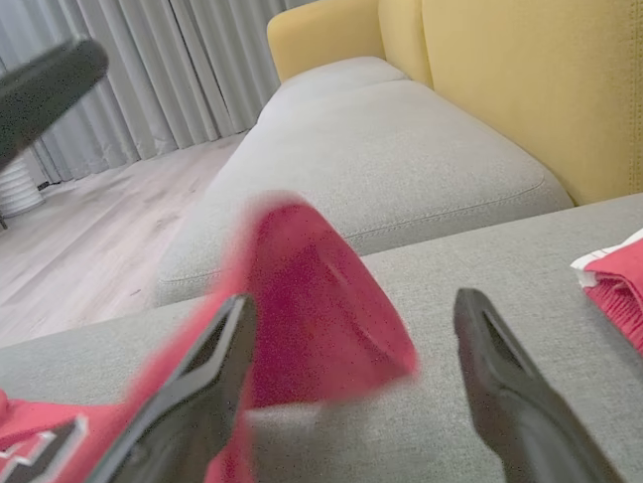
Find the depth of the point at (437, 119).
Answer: The depth is 87.2 centimetres.
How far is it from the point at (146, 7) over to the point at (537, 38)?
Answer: It comes to 331.6 centimetres.
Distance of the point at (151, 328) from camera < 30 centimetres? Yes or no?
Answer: No
